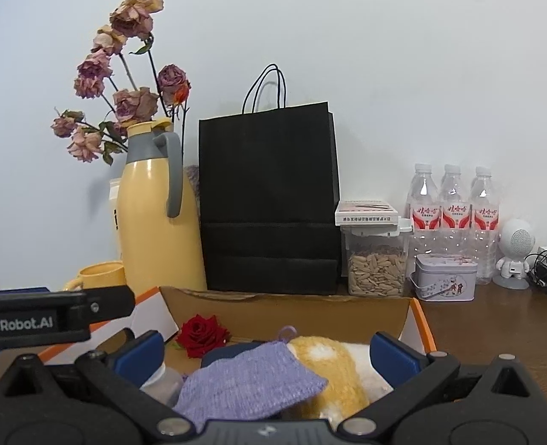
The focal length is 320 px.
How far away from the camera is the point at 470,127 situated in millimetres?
526

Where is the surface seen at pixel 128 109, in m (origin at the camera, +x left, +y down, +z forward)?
(0.250, -0.205, 0.490)

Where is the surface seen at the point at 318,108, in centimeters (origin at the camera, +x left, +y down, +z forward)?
(-7.3, -18.8, 49.5)

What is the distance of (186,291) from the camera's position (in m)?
0.397

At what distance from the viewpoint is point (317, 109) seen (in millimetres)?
495

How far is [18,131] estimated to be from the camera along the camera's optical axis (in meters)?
0.897

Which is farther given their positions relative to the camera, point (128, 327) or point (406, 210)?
point (406, 210)

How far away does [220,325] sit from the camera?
0.389 metres

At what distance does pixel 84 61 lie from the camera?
1.445 ft

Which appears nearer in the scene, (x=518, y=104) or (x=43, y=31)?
(x=518, y=104)

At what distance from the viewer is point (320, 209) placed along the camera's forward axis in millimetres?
522

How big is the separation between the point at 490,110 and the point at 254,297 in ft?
1.917

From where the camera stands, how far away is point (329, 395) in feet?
0.555

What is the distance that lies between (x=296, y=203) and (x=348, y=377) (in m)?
0.372

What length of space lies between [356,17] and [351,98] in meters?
0.192

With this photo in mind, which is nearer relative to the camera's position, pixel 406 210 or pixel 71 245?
pixel 406 210

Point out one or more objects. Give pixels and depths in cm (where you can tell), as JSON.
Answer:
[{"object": "purple cloth", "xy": [250, 382]}, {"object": "yellow-and-white plush", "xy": [335, 372], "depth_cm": 19.2}]

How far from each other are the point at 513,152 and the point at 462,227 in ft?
0.708
